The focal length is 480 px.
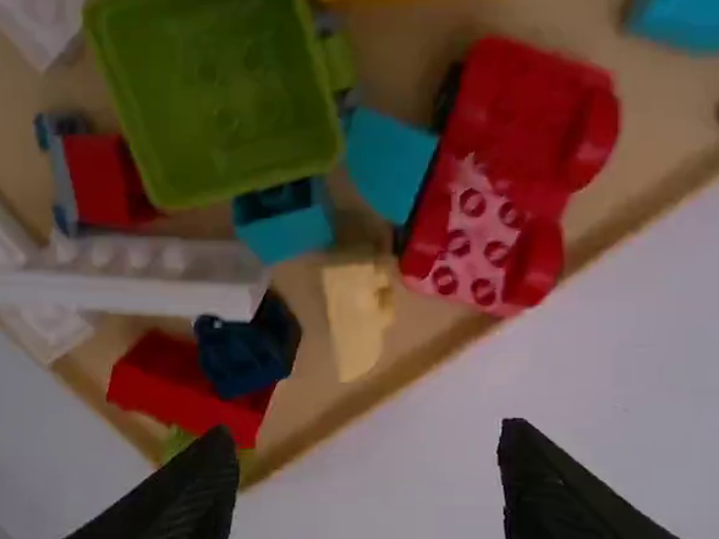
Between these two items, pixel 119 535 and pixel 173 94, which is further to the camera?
pixel 173 94

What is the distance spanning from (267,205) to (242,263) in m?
0.028

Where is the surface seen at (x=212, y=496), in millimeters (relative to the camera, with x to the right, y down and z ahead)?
(-25, 38, 79)

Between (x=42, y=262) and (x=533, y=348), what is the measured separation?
21.3cm

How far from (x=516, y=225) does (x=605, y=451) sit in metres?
0.144

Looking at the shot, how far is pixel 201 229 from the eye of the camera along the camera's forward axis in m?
0.206

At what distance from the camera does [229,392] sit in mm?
197

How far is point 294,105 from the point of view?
0.158 metres

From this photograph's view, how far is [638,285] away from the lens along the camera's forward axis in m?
0.214

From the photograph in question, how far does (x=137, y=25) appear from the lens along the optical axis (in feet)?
0.488

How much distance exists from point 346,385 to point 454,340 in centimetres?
5.6

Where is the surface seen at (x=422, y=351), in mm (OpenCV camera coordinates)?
(29, 38, 222)

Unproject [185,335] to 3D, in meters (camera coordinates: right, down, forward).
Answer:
(-0.081, 0.031, 0.222)

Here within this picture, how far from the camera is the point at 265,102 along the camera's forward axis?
15.9 centimetres

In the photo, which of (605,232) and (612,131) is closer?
(612,131)

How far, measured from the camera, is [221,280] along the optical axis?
181 mm

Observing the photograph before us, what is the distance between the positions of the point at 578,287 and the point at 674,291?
0.144ft

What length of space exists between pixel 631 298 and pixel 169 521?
215 mm

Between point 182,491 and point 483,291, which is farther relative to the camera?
point 483,291

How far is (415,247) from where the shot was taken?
17.9cm

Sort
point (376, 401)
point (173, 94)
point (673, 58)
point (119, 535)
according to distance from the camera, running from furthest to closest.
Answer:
1. point (376, 401)
2. point (673, 58)
3. point (173, 94)
4. point (119, 535)

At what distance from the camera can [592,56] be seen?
7.21 inches

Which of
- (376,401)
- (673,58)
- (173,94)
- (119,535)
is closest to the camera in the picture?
(119,535)
